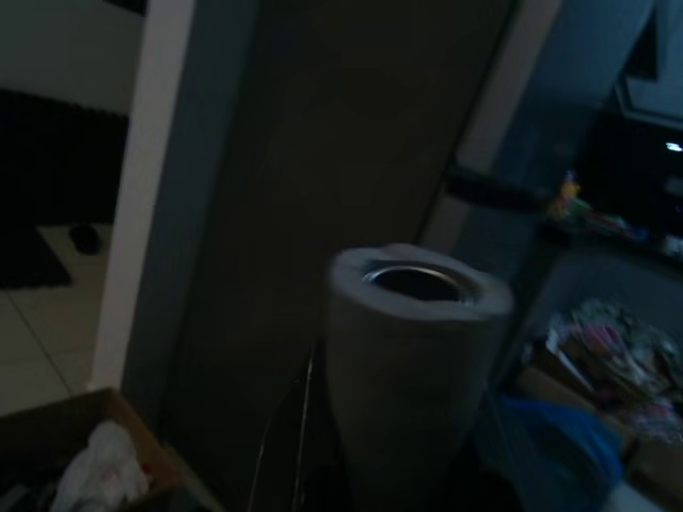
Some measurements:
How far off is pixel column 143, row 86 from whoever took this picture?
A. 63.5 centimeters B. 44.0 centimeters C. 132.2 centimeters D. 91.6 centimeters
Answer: D.
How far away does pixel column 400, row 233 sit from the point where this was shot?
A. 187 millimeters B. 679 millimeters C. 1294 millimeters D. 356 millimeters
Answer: B.
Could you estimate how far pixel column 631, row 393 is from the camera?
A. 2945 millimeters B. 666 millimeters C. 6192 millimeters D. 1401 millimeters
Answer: D.
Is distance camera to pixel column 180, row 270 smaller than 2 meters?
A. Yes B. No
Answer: A.
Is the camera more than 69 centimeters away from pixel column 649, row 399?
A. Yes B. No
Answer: A.
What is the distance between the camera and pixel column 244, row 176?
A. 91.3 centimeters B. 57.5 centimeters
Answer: A.
